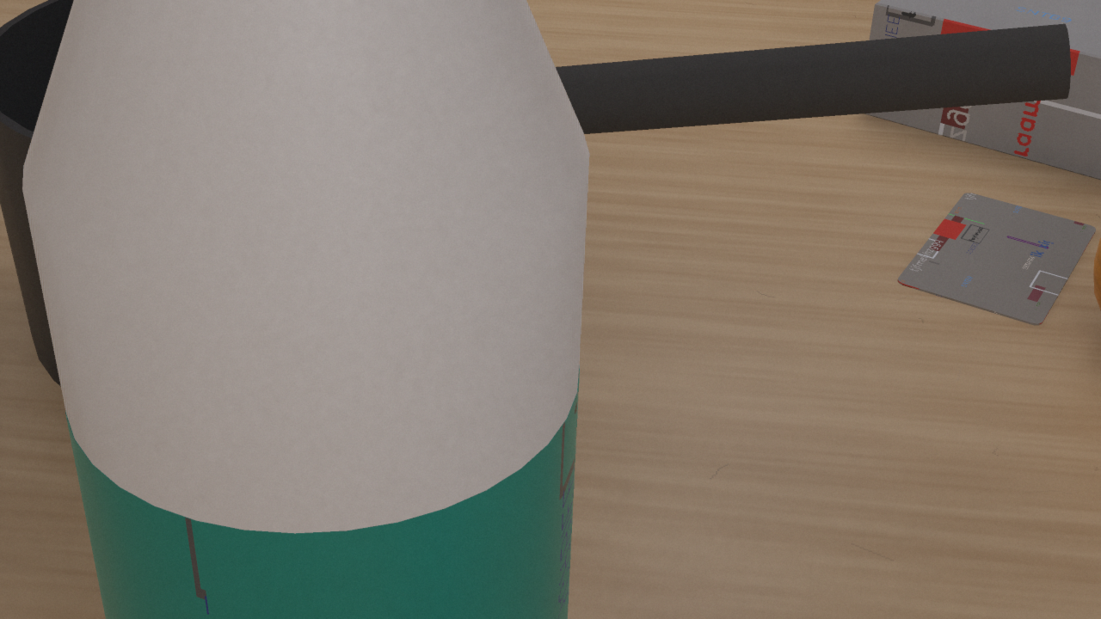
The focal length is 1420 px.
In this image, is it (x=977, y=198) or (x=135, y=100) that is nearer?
(x=135, y=100)

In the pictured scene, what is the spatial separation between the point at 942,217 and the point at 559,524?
0.40 metres

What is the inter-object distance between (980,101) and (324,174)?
0.987 ft

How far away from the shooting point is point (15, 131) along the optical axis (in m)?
0.40

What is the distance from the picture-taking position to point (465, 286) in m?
0.17

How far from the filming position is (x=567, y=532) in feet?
0.72

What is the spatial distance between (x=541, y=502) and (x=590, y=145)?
427 mm

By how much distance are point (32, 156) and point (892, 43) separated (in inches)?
11.66

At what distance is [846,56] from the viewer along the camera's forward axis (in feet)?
1.37

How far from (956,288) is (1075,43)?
142mm

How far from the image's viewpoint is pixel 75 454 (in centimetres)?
20.2

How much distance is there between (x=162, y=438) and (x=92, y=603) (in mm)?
222

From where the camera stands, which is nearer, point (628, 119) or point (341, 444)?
point (341, 444)

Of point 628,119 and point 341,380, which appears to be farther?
point 628,119

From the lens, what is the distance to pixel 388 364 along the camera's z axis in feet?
0.56

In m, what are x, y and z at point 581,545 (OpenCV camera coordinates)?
(0.009, 0.067, 0.402)

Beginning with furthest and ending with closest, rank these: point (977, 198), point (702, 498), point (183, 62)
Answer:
point (977, 198), point (702, 498), point (183, 62)

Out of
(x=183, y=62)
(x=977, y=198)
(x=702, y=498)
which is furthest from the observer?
(x=977, y=198)

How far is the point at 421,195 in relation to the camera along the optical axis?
0.17m

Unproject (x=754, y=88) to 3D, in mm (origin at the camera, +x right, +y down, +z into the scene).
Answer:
(61, -66, 424)

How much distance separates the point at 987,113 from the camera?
61.9cm

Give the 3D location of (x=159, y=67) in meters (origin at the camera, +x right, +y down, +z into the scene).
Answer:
(-0.044, -0.027, 0.161)

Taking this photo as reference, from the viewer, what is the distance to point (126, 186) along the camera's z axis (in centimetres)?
16.4
